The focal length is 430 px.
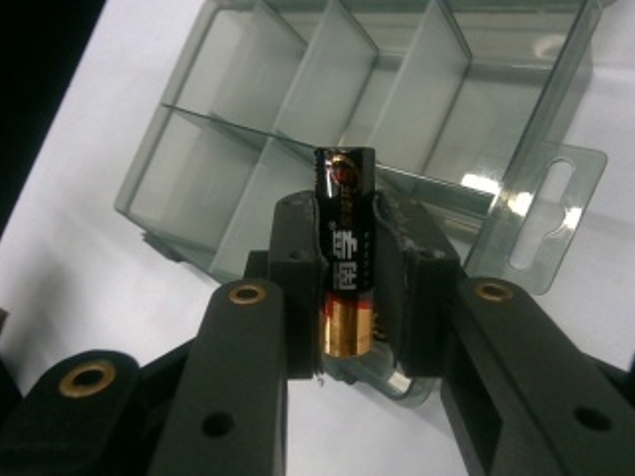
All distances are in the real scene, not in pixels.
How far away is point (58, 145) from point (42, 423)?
1.415ft

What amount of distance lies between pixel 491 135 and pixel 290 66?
0.119 meters

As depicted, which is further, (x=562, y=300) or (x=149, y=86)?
(x=149, y=86)

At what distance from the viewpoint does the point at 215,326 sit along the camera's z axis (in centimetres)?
6.5

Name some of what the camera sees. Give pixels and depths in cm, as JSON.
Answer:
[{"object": "battery", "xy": [346, 254], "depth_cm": 9.7}]

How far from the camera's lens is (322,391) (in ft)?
0.602

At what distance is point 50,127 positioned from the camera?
435mm

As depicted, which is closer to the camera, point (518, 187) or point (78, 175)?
point (518, 187)

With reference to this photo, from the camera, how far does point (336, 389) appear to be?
0.591ft

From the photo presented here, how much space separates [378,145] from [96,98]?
1.093 feet

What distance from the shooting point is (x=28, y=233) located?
0.399 metres

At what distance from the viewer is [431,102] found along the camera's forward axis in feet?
0.551

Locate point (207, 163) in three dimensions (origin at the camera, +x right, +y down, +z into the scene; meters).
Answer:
(-0.056, -0.038, 0.217)

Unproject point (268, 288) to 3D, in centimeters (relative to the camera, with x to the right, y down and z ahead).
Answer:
(-0.8, 0.9, 7.4)

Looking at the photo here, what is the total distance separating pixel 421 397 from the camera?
0.123 metres

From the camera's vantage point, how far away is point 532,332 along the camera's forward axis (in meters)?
0.065

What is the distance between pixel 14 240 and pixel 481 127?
43.4 cm

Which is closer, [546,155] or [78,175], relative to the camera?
[546,155]
